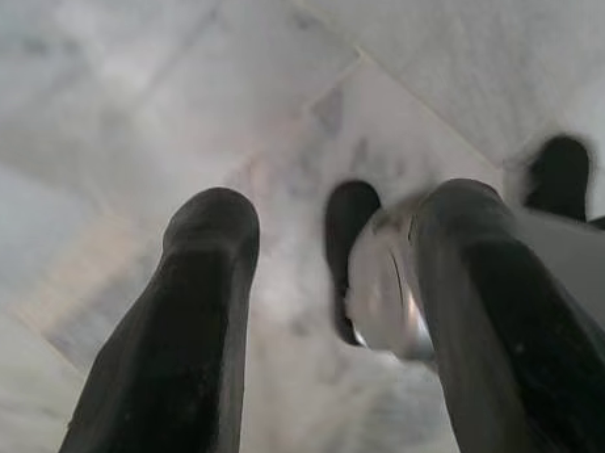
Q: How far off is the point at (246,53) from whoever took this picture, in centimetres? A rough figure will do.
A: 57
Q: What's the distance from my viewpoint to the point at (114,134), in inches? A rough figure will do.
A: 23
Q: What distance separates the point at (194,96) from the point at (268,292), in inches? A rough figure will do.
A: 9
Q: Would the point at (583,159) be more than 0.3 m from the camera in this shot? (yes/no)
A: yes
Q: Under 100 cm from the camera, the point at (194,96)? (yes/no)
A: yes
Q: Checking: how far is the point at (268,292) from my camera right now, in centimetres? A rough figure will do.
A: 63
